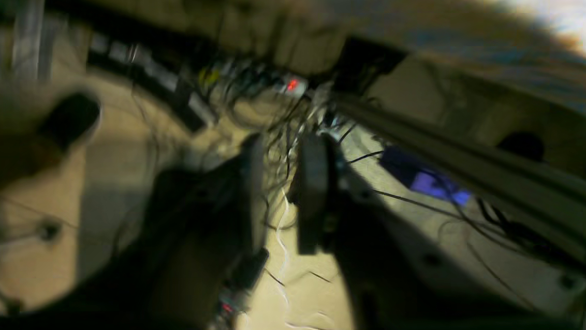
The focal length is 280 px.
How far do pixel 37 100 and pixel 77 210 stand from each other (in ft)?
1.187

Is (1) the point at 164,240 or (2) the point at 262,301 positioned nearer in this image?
(1) the point at 164,240

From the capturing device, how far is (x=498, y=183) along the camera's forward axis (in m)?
0.330

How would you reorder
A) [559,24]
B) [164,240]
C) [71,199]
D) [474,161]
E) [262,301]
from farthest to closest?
[262,301] > [71,199] > [474,161] > [559,24] > [164,240]

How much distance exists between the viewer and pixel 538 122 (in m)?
1.025

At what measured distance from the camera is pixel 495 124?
1.121 metres

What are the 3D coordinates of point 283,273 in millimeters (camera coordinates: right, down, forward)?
(-40, 472, 1211)

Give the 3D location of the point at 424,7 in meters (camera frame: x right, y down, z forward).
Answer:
(0.087, -0.104, 0.187)

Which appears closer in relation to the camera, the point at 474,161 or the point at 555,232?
the point at 555,232

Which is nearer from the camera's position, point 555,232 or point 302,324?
point 555,232

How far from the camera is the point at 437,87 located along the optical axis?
105.3 centimetres

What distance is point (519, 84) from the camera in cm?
25.1

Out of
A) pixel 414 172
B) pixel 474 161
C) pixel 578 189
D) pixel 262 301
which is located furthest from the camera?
pixel 262 301

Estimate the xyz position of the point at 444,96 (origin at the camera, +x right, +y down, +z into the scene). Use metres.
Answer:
(0.573, -0.259, 1.068)

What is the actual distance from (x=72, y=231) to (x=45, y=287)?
0.781 feet

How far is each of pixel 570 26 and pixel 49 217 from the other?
1214mm

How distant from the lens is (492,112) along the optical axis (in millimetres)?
1106

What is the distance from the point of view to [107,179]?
0.887 meters

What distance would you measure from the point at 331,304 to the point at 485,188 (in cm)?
117.2

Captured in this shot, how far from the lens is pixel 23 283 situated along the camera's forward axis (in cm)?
91.2

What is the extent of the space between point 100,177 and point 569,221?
106.8 centimetres

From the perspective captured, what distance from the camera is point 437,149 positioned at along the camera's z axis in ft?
1.352

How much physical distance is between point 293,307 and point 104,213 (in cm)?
88.2
